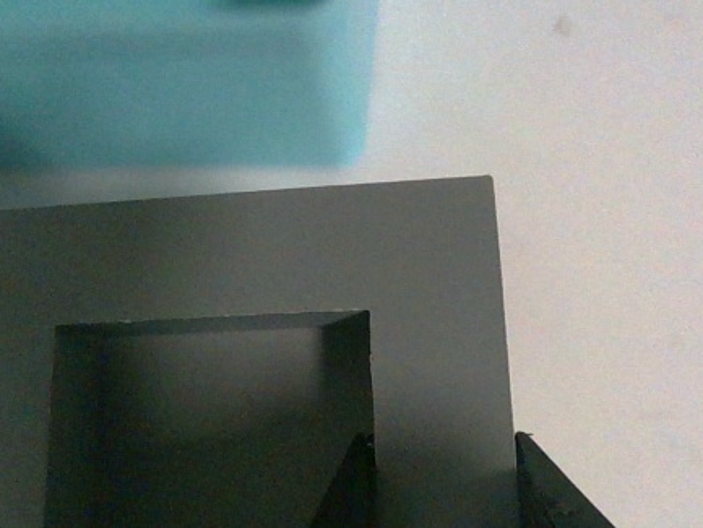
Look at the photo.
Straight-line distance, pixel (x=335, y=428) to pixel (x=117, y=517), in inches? 1.6 in
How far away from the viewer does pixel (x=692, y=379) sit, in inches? 10.1 in
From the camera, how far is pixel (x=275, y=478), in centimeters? 10.5 cm
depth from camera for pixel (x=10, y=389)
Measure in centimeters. 9.7 cm
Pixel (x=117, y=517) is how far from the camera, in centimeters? 10.6 cm
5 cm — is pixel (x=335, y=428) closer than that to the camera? nope
